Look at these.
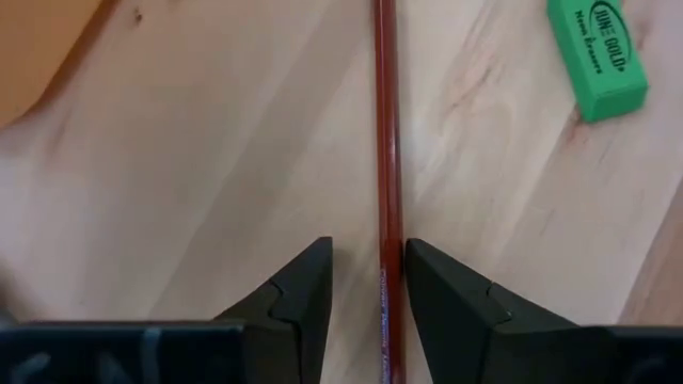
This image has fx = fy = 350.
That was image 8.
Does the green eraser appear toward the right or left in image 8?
right
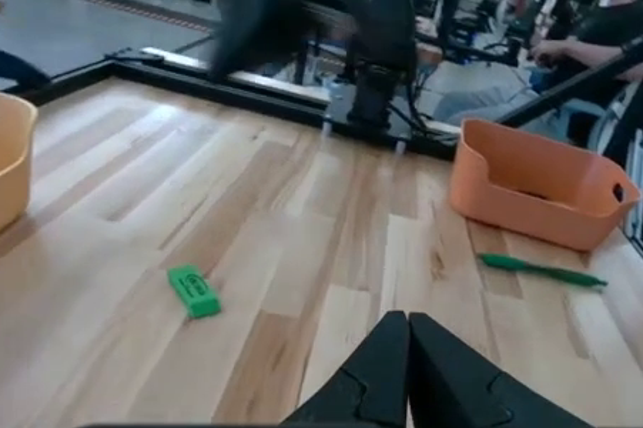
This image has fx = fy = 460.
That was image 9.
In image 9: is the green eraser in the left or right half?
left
